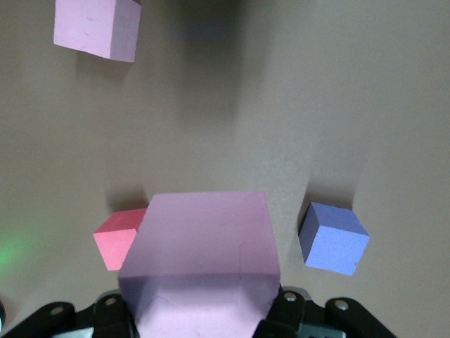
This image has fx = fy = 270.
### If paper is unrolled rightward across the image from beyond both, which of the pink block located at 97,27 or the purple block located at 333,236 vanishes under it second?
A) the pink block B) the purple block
B

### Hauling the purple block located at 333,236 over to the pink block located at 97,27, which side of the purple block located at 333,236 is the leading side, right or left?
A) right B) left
B

